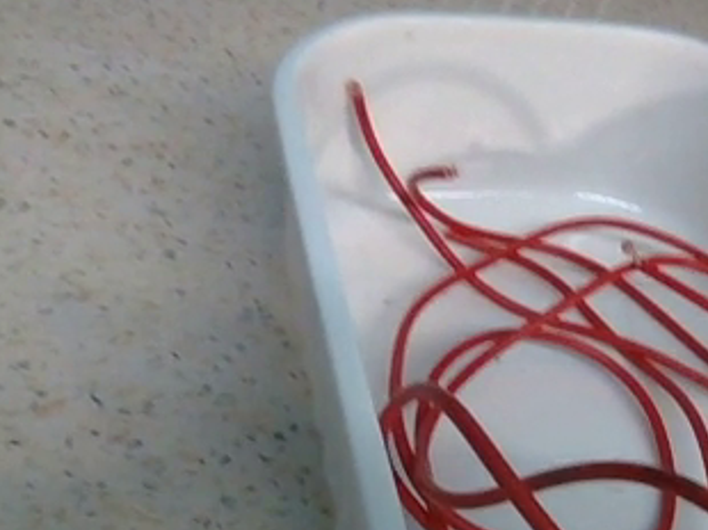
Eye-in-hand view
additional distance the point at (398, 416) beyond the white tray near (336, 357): 6.7 cm
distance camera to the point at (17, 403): 21.1 cm
